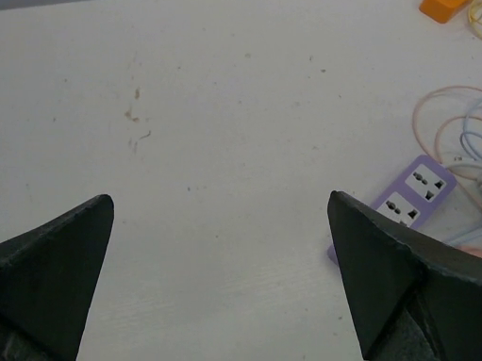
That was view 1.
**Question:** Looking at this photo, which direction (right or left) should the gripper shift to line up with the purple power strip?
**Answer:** Right

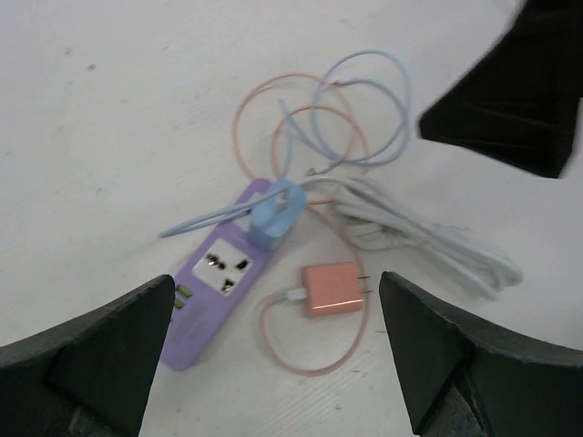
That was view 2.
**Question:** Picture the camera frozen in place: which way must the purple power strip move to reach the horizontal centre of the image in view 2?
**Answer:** Right

